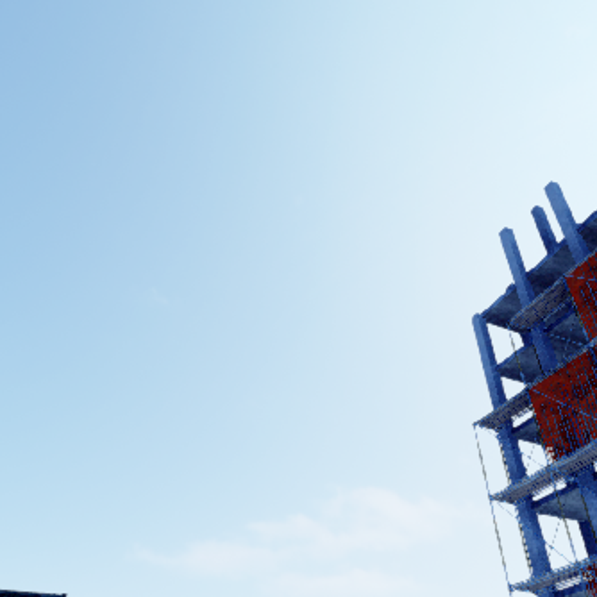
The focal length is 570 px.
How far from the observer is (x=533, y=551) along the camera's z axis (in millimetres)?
26840

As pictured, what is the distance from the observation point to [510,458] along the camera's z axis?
2981 centimetres

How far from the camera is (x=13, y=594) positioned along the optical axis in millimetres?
14593

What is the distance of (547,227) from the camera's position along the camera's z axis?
3807cm

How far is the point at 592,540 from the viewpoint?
28565mm

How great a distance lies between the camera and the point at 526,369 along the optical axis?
3289 centimetres

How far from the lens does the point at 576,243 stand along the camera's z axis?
29.6m

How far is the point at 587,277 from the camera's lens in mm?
25801

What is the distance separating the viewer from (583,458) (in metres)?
24.2
